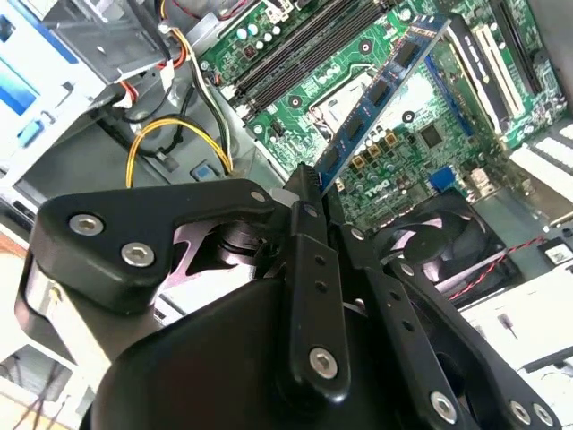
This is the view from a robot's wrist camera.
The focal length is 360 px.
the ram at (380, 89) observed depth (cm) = 15.6
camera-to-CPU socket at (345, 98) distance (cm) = 31.5
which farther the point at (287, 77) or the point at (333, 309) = point at (287, 77)
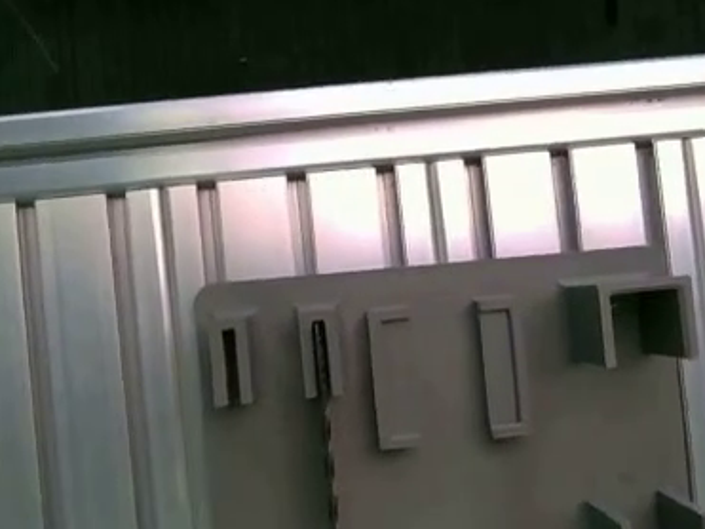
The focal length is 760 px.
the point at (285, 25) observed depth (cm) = 112.2
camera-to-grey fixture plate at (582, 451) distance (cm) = 32.7
